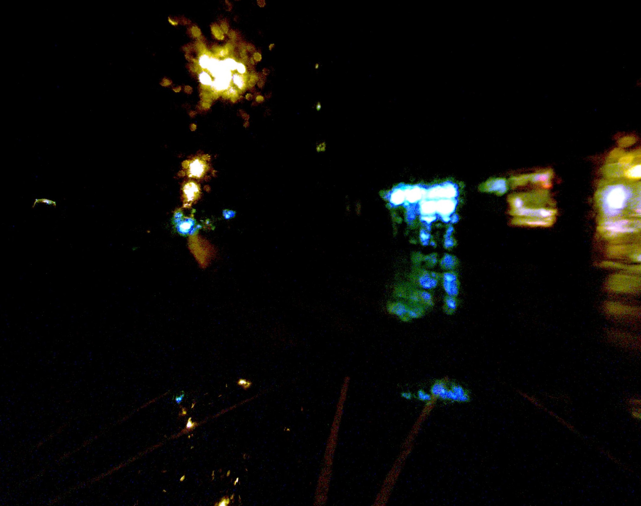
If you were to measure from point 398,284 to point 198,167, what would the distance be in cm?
3682

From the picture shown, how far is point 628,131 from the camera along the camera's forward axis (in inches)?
258

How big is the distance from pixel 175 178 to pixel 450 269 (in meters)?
9.95

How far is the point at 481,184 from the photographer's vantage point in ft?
34.4

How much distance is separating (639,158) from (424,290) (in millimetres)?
5967

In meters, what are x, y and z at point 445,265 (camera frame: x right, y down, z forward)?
(4.51, 0.46, 10.05)

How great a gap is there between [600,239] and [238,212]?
5675 cm

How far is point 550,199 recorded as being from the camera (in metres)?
8.23

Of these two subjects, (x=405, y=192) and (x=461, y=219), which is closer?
(x=461, y=219)

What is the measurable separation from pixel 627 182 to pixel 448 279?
5.56 m

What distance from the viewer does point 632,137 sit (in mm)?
6519

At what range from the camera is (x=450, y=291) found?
21.8 ft

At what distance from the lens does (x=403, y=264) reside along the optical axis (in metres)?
10.7

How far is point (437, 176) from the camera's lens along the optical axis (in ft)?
41.3

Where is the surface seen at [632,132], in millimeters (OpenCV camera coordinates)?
(8000, -3048, 6488)

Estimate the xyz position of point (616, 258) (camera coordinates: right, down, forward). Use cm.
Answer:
(872, 19, 781)

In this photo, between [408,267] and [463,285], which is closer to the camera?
[463,285]

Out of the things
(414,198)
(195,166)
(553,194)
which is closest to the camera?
(553,194)

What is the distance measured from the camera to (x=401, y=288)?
7150 mm

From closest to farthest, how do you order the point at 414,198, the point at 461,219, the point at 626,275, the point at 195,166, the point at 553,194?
the point at 626,275 → the point at 553,194 → the point at 461,219 → the point at 414,198 → the point at 195,166

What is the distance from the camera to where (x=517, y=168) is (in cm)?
807

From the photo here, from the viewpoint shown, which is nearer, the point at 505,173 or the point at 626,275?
the point at 626,275

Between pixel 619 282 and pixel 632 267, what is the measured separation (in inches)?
63.3
